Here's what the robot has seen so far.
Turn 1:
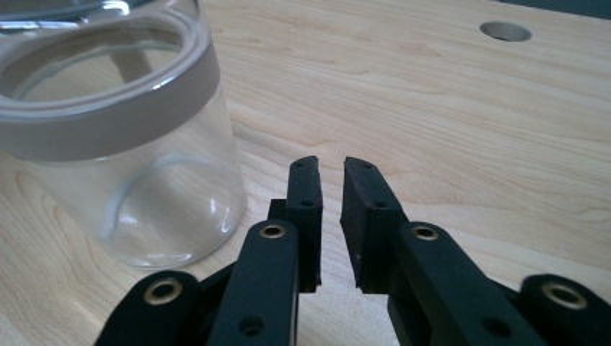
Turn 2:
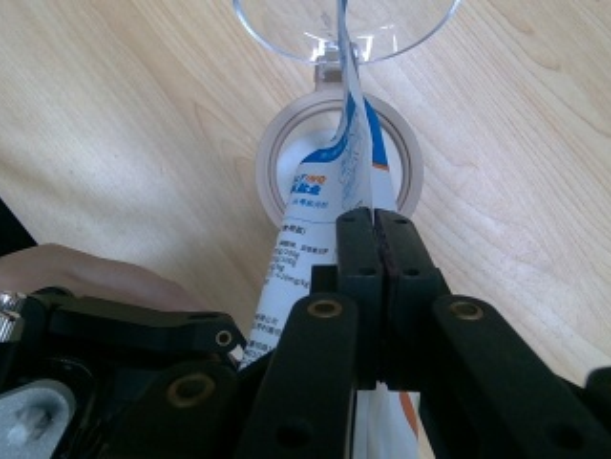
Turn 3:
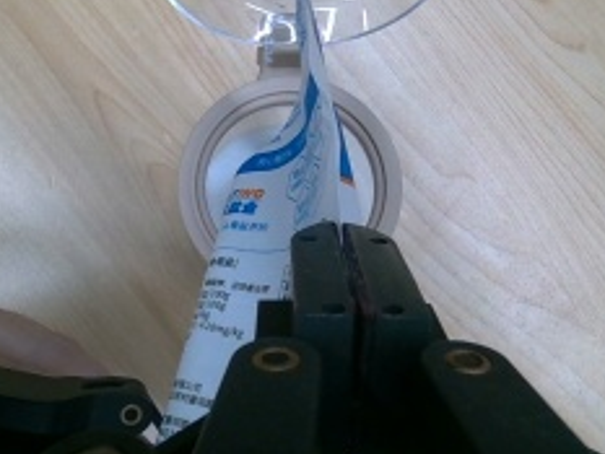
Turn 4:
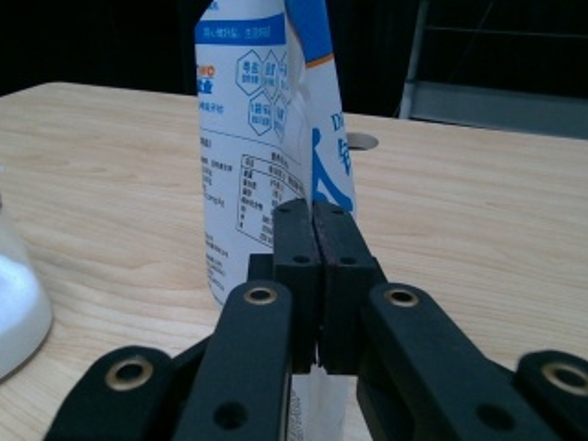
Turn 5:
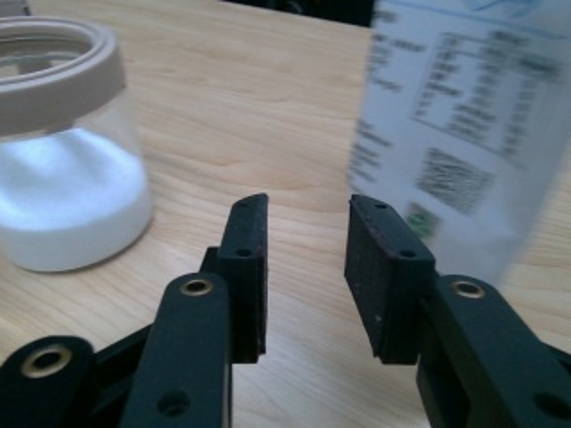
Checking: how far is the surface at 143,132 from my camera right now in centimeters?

27.9 cm.

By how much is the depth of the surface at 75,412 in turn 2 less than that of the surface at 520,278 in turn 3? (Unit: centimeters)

18.8 cm.

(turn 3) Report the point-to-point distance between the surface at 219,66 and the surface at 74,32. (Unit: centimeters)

7.5 cm.

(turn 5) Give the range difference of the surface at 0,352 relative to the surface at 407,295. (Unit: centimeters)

7.6 cm.

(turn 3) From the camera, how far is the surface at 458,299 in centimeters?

29.7 cm.

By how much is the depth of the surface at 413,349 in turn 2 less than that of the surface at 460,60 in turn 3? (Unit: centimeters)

22.4 cm.

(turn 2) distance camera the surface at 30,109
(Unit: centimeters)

28.9 cm.

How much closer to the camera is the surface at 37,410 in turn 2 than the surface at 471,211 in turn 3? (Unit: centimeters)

19.5 cm.

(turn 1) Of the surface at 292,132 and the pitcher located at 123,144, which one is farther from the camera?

The surface at 292,132.

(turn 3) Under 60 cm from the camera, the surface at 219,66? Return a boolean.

True

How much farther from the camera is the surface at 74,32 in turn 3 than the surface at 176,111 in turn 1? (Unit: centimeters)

18.9 cm.

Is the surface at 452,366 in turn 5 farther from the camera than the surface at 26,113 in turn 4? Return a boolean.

False

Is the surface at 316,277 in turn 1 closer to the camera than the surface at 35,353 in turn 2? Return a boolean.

True

